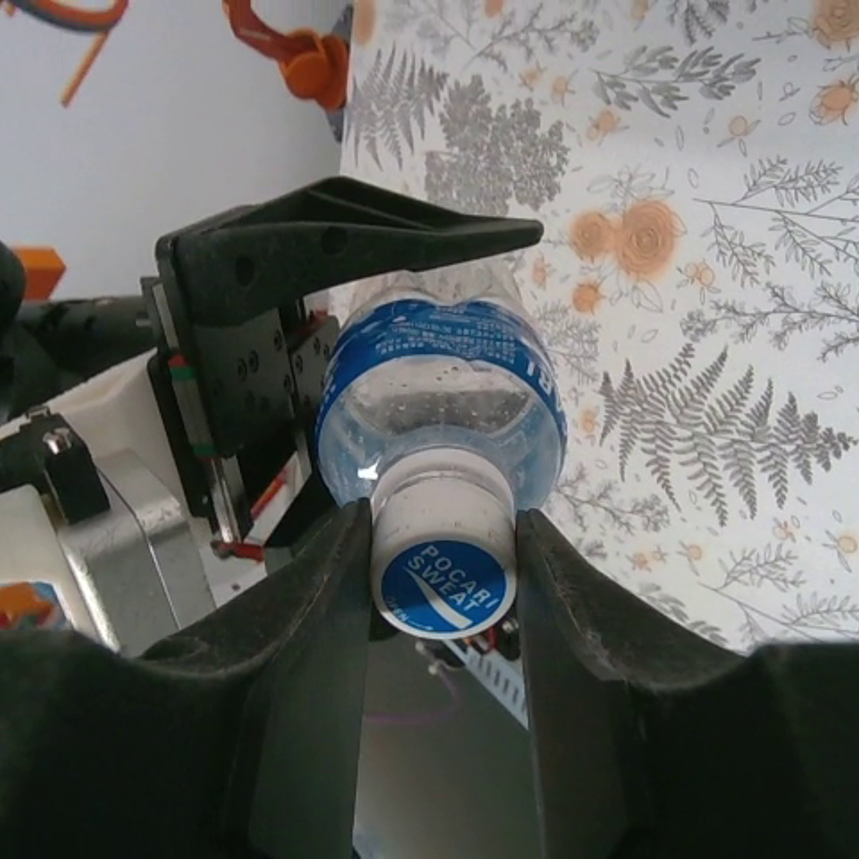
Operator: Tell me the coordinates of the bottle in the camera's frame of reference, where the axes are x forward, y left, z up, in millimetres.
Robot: (168, 3, 0)
